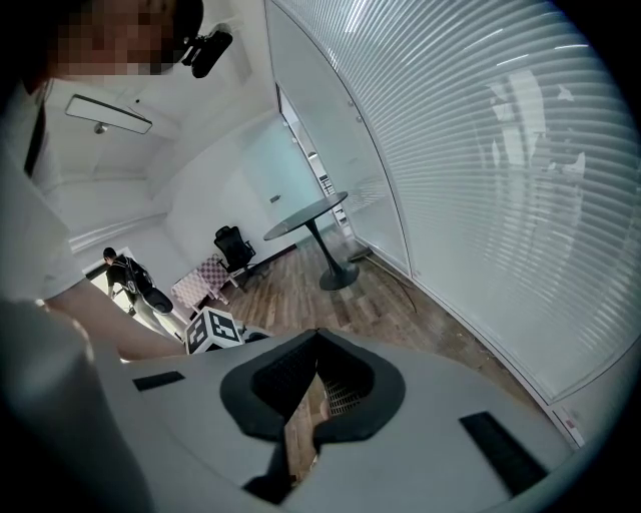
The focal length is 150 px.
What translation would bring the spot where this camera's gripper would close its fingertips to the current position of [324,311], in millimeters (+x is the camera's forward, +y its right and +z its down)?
(1084, 44, 425)

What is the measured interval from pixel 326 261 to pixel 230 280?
69.51 inches

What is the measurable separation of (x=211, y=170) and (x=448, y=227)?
3.172 meters

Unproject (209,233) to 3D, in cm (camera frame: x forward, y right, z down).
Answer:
(244.8, -202.9, -34.5)

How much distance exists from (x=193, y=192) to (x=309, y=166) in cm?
214.6

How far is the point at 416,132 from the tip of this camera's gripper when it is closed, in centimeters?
70.4

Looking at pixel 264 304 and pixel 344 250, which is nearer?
pixel 264 304

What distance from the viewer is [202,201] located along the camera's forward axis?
7.398 feet

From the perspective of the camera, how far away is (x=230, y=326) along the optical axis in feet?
0.707

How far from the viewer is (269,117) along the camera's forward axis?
1.987 m

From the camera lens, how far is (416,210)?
680mm

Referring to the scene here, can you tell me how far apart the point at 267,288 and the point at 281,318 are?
0.759 m

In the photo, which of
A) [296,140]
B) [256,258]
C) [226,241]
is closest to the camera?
[296,140]

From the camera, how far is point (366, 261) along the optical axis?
4.898 feet

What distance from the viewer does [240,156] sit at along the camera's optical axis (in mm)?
2134

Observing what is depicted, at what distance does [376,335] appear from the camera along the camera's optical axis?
0.813 m

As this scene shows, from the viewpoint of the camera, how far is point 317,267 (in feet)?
6.091

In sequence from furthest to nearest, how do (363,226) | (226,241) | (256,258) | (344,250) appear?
(256,258), (226,241), (344,250), (363,226)

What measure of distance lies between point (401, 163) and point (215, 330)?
0.860 m

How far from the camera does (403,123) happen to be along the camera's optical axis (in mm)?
451

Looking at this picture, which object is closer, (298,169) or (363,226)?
(363,226)

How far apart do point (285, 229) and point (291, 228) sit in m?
0.073

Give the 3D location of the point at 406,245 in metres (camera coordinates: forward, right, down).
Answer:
(0.891, 0.553, -0.042)

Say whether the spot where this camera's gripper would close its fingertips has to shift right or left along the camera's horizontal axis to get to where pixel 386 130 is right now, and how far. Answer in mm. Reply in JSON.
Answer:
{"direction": "right", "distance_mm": 314}

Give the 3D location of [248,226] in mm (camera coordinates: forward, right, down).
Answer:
(2529, -1249, -454)

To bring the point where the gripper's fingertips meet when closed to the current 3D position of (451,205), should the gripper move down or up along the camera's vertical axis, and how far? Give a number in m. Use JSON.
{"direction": "up", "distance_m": 0.233}

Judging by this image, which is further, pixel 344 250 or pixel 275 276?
pixel 275 276
